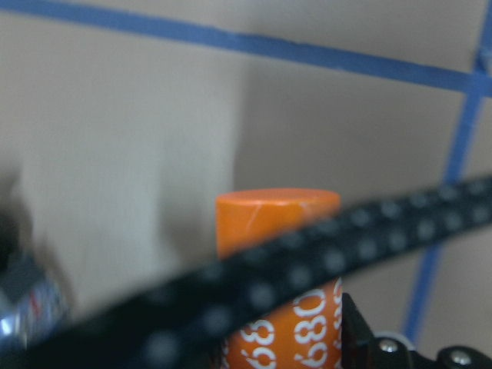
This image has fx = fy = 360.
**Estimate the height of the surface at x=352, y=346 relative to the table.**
Its height is 2.8 in.

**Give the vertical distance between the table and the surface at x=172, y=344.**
It's 3.0 in up.

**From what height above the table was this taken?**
The camera is at 7.0 in.

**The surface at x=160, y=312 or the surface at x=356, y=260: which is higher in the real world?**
The surface at x=160, y=312 is higher.

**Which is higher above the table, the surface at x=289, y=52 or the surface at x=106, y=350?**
The surface at x=106, y=350 is higher.

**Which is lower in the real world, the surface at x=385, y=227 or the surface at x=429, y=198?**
The surface at x=429, y=198 is lower.

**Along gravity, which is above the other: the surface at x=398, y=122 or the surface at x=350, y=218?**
The surface at x=350, y=218 is higher.

